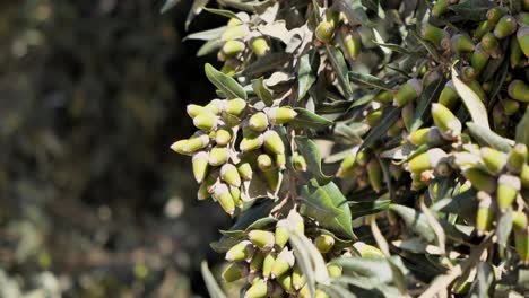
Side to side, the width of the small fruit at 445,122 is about 12 millimeters.
